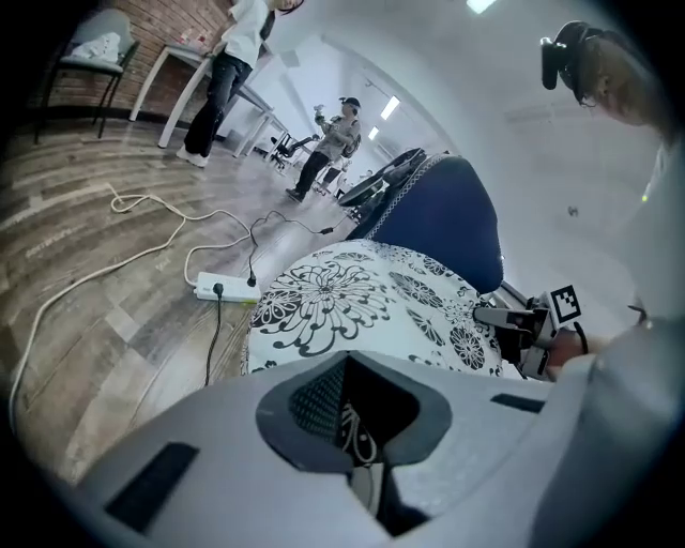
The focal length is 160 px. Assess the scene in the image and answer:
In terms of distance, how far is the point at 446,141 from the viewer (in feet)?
5.789

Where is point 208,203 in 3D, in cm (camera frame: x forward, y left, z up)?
(70.8, 75.7, 37.7)

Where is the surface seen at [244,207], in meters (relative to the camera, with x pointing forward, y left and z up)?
(0.975, 0.686, 0.445)

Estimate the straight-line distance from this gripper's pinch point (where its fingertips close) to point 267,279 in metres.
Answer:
0.673

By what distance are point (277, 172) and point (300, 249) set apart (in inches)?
94.67

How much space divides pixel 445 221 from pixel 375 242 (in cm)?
19.2

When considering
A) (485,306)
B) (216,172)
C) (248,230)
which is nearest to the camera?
(485,306)

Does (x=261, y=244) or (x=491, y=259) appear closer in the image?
(x=491, y=259)

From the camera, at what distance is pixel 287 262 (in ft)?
2.914

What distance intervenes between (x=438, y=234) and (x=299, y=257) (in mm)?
842

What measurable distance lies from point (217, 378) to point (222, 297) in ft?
0.812

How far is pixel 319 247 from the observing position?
4.555ft

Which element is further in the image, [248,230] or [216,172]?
[216,172]

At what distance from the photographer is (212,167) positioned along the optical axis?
1008 mm

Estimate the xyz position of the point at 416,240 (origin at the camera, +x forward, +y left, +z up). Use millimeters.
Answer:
(363, -175, 74)

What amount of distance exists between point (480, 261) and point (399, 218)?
0.990ft

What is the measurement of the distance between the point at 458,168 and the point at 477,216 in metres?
0.145

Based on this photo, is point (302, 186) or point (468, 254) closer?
point (468, 254)

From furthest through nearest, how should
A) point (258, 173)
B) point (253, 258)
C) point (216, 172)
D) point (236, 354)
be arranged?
1. point (258, 173)
2. point (216, 172)
3. point (253, 258)
4. point (236, 354)

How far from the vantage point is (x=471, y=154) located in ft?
5.674

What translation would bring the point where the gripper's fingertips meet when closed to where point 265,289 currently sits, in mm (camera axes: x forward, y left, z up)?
(529, 334, -24)

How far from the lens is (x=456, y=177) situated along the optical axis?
32.1cm

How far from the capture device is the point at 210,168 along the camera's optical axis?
3.179 feet

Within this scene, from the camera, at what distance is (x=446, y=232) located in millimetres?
360

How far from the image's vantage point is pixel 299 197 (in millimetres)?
2139

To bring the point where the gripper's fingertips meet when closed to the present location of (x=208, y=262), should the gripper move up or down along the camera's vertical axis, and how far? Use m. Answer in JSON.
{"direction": "up", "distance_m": 0.085}

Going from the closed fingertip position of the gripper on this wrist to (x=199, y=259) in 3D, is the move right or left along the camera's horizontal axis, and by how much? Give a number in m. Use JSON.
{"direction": "left", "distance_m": 0.544}
